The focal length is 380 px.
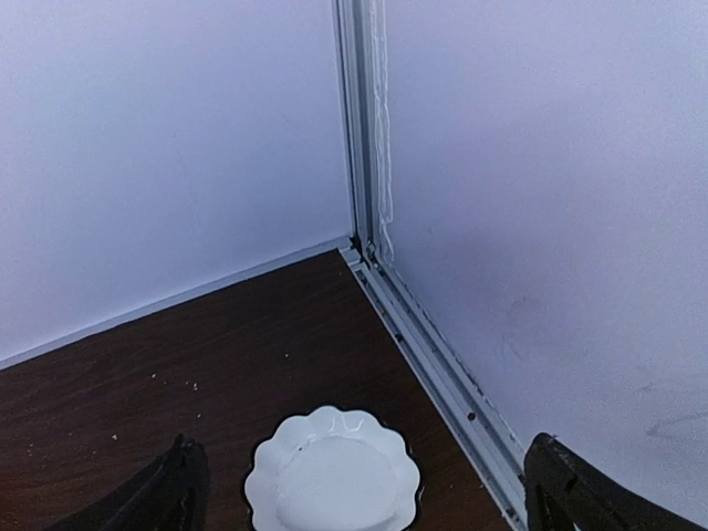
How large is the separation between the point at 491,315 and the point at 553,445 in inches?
10.30

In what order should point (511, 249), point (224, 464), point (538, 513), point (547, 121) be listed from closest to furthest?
point (538, 513) < point (547, 121) < point (511, 249) < point (224, 464)

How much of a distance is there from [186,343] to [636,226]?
44.5cm

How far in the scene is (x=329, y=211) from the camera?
0.501 metres

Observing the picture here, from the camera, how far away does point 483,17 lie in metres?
0.210

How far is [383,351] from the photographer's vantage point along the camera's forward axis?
38.7cm

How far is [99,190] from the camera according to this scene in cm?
34.5

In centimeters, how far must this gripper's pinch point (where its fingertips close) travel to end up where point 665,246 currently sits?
17.7

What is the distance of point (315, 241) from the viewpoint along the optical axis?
520 millimetres

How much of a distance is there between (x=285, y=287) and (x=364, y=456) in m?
0.238

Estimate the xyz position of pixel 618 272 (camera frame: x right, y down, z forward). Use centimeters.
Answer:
(15.2, 0.6, 18.3)

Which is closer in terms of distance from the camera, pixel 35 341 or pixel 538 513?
pixel 538 513

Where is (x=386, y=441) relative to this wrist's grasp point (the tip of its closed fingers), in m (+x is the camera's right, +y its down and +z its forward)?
(0.020, 0.090, 0.189)

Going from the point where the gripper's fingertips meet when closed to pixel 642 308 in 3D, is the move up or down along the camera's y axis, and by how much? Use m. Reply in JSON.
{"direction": "up", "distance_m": 0.029}

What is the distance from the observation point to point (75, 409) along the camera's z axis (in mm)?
336

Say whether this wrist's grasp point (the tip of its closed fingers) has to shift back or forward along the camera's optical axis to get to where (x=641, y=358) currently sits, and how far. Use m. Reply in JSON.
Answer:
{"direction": "forward", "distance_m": 0.086}

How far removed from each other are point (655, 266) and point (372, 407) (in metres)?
0.272

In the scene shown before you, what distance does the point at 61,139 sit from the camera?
29.3cm

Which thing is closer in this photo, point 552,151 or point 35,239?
point 552,151

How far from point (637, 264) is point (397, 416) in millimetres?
248

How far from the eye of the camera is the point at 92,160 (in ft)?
1.061

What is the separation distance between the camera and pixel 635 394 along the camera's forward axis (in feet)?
0.607

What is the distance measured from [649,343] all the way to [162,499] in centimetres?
23.8

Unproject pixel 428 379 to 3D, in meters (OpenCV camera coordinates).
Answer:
(0.071, 0.120, 0.369)

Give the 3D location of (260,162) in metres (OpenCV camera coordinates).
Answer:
(-0.115, -0.118, 0.418)

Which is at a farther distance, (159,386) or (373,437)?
(159,386)

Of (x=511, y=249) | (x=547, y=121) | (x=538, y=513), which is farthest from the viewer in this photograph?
(x=511, y=249)
